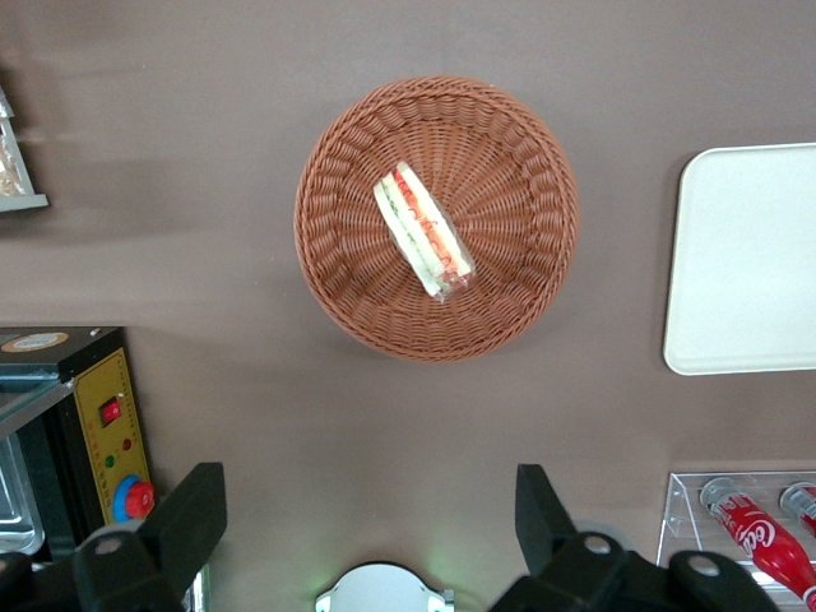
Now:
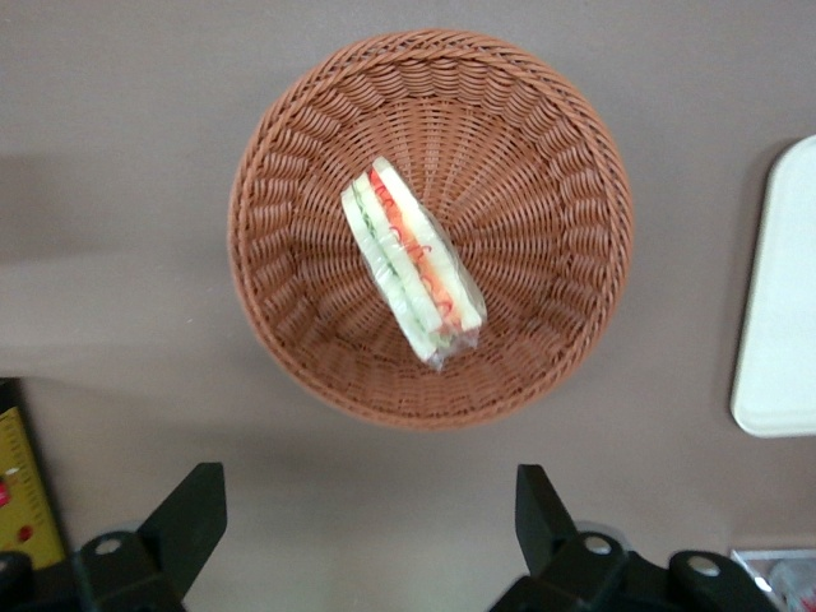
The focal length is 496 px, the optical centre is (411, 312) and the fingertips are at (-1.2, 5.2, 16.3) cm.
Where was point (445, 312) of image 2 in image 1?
[447, 263]
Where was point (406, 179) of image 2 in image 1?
[419, 177]
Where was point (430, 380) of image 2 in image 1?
[435, 327]
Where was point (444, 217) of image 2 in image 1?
[446, 205]
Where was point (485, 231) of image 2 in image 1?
[475, 215]
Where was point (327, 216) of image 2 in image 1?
[362, 204]
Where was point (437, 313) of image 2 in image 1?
[441, 264]
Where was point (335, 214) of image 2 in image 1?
[368, 203]
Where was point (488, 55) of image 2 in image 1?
[477, 93]
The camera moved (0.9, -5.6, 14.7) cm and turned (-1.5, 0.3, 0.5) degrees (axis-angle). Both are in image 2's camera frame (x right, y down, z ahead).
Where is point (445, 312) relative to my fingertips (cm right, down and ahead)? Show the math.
Same point in image 1: (447, 263)
Lens distortion: small
With the camera's turn undone = (447, 263) rotated by (1.5, -0.3, -0.5) degrees = (444, 250)
Parallax in y = 250 - 312 = -62 px
Pixels from centre = 250 - 312 = -62 px
Depth = (focal length * move down - pixels from centre * move ahead) / parallax = (496 * (-5.6) - (-62) * 14.7) / (-62) = (-2777.6 - (-911.4)) / (-62) = -1866.2 / (-62) = 30.1 cm
Right of the camera = (x - centre x) * depth / focal length = (445 - 411) * 30.1 / 496 = 2.1 cm
Down from the camera = (y - centre y) * depth / focal length = (312 - 312) * 30.1 / 496 = 0.0 cm
Offset = (right, down, depth) - fingertips = (2.1, 0.0, 30.1) - (-1.2, 5.2, 16.3) = (3.3, -5.2, 13.8) cm
Would closing now pinch that exact spot? no
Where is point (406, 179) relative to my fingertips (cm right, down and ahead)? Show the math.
Same point in image 1: (419, 177)
Lens distortion: small
With the camera's turn undone = (419, 177) rotated by (1.5, -0.3, -0.5) degrees = (415, 163)
Parallax in y = 163 - 179 = -16 px
Pixels from centre = 163 - 312 = -149 px
Depth = (focal length * move down - pixels from centre * move ahead) / parallax = (496 * (-5.6) - (-149) * 14.7) / (-16) = (-2777.6 - (-2190.3)) / (-16) = -587.3 / (-16) = 36.7 cm
Right of the camera = (x - centre x) * depth / focal length = (406 - 411) * 36.7 / 496 = -0.4 cm
Down from the camera = (y - centre y) * depth / focal length = (179 - 312) * 36.7 / 496 = -9.8 cm
Offset = (right, down, depth) - fingertips = (-0.4, -9.8, 36.7) - (-1.2, 5.2, 16.3) = (0.8, -15.0, 20.4) cm
Would closing now pinch that exact spot? no
